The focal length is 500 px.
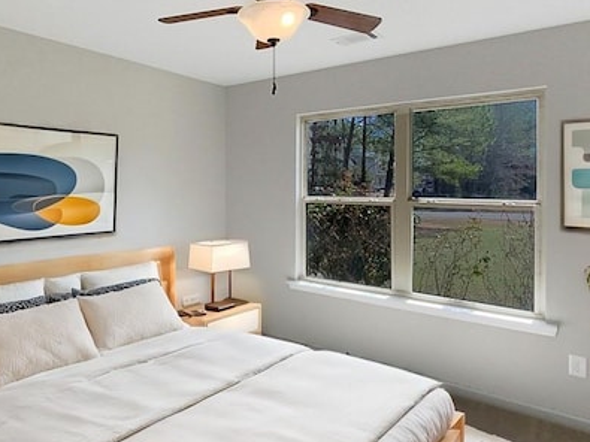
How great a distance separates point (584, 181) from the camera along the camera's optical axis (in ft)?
10.7

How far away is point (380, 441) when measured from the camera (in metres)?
2.01

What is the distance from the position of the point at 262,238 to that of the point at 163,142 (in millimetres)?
1246

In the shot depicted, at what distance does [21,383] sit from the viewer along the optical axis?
2234mm

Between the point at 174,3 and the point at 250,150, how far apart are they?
2054 millimetres

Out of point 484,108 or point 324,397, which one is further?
point 484,108

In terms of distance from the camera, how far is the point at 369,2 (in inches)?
113

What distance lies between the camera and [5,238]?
298 centimetres

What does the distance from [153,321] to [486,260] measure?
7.78ft

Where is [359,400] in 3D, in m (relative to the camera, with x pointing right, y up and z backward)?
(0.28, -0.82, -2.28)

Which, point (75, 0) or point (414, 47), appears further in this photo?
point (414, 47)

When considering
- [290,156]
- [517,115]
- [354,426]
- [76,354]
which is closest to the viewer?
[354,426]

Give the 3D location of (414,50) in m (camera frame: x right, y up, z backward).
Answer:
(0.82, 1.20, -3.83)

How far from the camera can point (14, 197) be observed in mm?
3036

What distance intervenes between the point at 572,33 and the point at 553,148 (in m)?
0.67

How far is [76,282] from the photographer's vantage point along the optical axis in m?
3.21

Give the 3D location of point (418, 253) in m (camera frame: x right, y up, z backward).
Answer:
(0.93, -0.26, -4.03)

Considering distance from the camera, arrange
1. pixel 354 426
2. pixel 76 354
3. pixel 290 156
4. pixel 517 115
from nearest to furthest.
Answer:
pixel 354 426 → pixel 76 354 → pixel 517 115 → pixel 290 156

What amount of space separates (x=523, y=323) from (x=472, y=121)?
1420mm

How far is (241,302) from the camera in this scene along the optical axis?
14.7ft

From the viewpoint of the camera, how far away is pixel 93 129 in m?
3.57

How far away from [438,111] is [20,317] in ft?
10.3

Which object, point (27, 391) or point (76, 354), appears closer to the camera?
point (27, 391)
